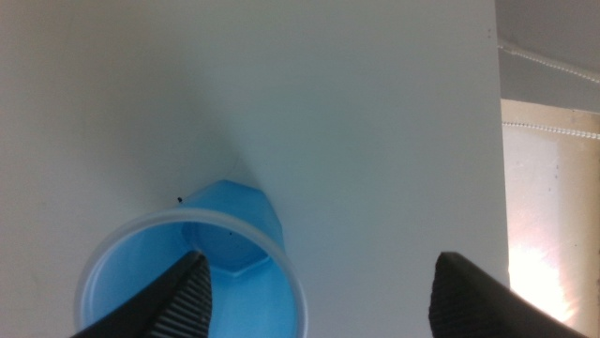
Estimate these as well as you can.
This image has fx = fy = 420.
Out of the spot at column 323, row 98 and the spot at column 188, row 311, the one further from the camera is the spot at column 323, row 98.
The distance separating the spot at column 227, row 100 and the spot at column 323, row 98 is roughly 47 mm.
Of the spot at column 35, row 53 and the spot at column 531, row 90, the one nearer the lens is the spot at column 35, row 53.
